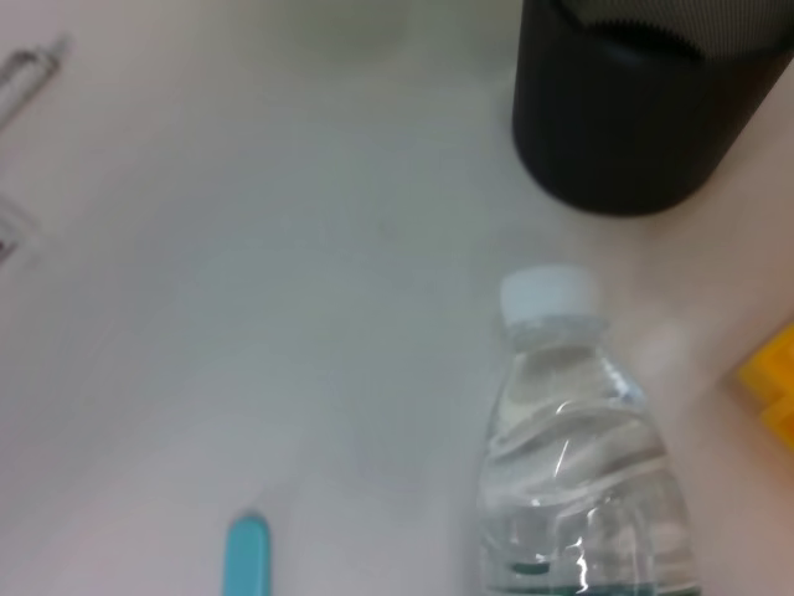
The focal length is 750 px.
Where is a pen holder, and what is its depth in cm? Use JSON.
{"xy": [639, 101], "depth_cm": 20.5}
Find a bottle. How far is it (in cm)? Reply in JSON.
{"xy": [577, 461], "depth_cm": 24.4}
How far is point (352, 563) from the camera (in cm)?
25.2
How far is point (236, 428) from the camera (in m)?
0.267
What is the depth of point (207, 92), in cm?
30.7
